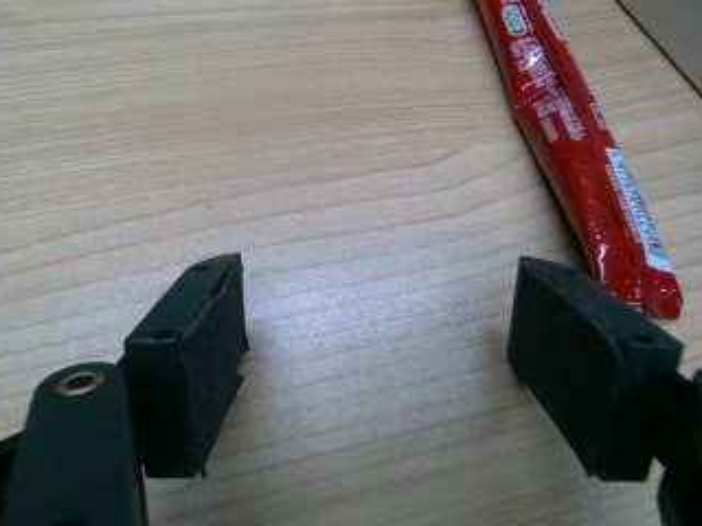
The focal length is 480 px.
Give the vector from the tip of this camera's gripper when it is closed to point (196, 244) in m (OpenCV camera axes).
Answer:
(-0.045, -0.012, 0.006)

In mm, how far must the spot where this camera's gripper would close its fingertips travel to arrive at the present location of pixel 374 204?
28

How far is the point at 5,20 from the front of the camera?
16.1 centimetres

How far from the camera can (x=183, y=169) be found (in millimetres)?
132

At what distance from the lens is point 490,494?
9.5 centimetres

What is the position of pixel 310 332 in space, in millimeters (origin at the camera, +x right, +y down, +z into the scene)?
(-9, 16, 110)

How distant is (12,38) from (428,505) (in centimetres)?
19.1

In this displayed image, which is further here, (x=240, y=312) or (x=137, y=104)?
(x=137, y=104)

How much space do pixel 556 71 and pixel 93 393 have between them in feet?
0.466

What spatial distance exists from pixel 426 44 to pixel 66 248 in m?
0.129

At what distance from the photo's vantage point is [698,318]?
11.6 centimetres

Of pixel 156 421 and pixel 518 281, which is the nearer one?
pixel 156 421

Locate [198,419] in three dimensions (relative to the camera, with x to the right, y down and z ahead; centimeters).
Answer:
(-2.3, 2.4, 7.1)

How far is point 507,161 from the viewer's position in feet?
0.453

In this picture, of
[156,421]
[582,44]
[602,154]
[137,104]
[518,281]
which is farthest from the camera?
[582,44]

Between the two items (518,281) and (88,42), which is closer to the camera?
(518,281)

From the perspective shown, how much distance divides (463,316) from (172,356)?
0.071 metres

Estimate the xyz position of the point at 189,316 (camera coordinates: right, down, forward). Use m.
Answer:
(-0.025, 0.008, 0.072)

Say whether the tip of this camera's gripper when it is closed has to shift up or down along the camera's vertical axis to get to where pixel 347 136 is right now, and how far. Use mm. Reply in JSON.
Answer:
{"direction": "up", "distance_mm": 45}

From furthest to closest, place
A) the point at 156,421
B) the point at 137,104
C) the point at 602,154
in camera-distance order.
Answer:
1. the point at 137,104
2. the point at 602,154
3. the point at 156,421

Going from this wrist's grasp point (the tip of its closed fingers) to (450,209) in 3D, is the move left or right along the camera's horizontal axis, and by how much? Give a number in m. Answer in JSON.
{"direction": "right", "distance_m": 0.021}

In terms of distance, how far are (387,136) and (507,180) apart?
0.037 meters

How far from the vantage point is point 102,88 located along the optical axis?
14.6 cm

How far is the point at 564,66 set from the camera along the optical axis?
0.139 m

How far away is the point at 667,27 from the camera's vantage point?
160 millimetres

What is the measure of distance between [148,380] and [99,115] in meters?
0.107

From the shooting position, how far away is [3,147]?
5.23 inches
